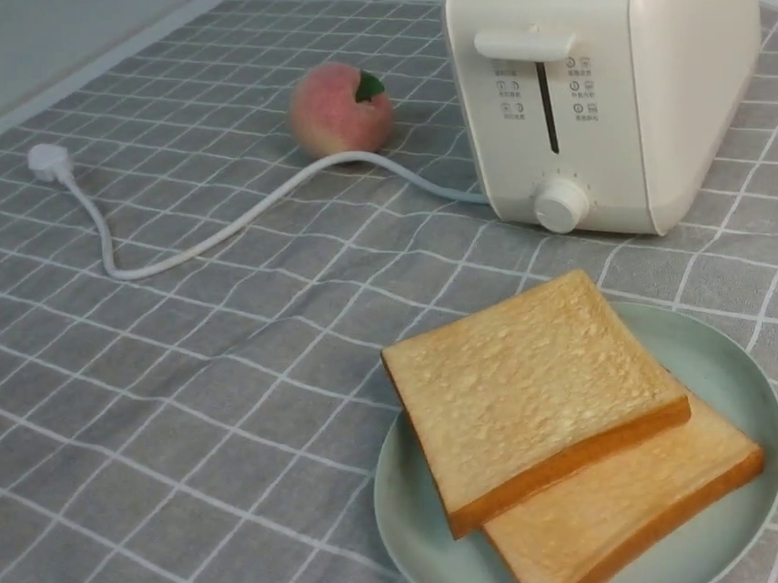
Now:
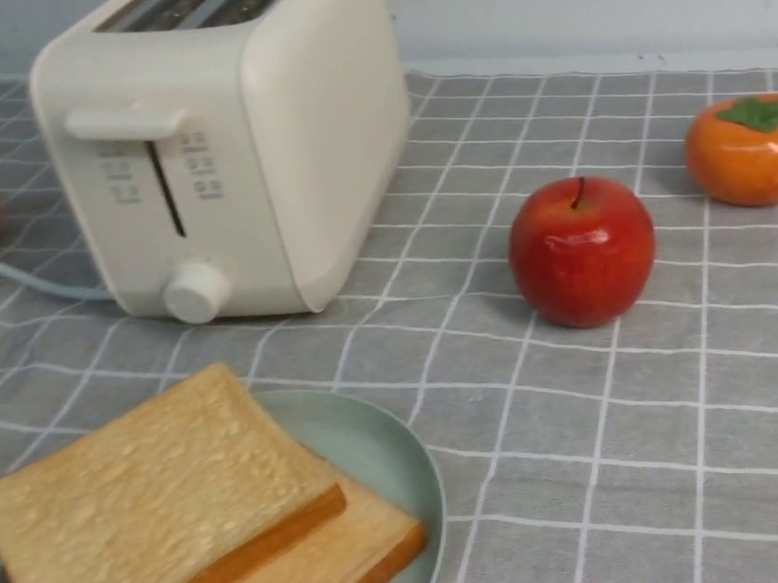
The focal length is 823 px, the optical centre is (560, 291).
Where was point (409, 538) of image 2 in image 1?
[749, 461]
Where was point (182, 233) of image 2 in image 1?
[556, 150]
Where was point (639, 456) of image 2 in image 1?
out of view
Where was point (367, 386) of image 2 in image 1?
[705, 312]
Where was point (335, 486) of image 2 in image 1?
[683, 397]
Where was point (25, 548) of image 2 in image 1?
[422, 403]
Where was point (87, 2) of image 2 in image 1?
out of view
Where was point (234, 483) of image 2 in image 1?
[593, 379]
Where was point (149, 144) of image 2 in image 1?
[539, 65]
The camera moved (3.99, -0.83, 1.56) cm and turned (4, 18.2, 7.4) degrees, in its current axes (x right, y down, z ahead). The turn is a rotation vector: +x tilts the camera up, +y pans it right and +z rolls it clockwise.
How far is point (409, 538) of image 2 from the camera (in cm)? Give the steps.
Match in image 1: (749, 461)
Lens distortion: small
Without the rotation = (749, 461) rotated by (-4, -18.2, -7.4) degrees = (509, 508)
Disparity in x = 509 − 409 = 100 px
Pixels from centre = 509 − 560 = -51 px
Depth = (focal length × move right − pixels from centre × move ahead) ÷ disparity = (823 × 3.99 − (-51) × 1.56) ÷ 100 = (3283.77 − (-79.56)) ÷ 100 = 3363.33 ÷ 100 = 33.6 cm
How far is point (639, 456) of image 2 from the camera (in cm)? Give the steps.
Match in image 1: out of view, so can't triangulate
Depth by eye ≈ 38.5 cm
